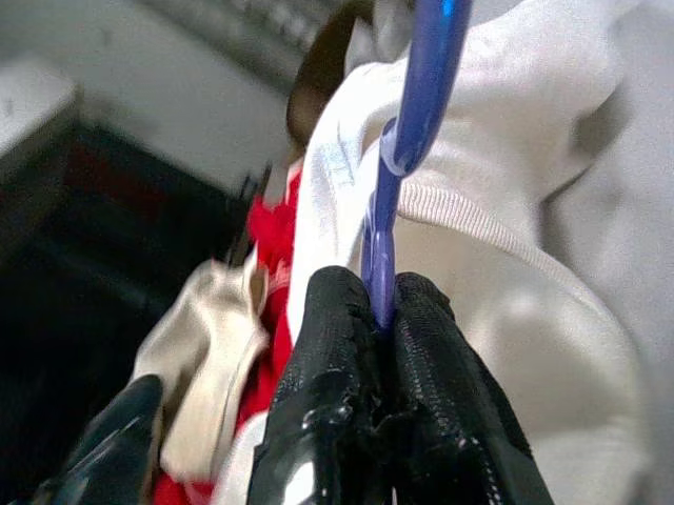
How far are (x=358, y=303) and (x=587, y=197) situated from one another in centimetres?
17.4

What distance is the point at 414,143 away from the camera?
68 mm

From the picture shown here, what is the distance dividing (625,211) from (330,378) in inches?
7.18

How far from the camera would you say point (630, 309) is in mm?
157

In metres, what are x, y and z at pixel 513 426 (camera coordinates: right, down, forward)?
(0.025, 0.026, 0.060)

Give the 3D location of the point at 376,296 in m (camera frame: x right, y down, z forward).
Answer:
(0.007, 0.009, 0.080)

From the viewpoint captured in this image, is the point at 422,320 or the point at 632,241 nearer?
the point at 422,320

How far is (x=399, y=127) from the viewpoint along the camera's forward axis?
2.67 inches

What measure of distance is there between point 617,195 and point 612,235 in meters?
0.022

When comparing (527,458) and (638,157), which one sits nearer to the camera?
(527,458)

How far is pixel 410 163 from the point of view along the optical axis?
0.071 m

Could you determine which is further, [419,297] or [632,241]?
[632,241]

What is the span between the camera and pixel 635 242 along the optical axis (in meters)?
0.174

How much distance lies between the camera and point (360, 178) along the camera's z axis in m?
0.149

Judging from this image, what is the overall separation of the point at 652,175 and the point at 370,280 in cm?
16.9

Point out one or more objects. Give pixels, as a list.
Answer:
- hanger (422, 104)
- shirt collar (495, 242)

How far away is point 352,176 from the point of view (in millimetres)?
153

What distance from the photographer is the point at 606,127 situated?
8.24 inches
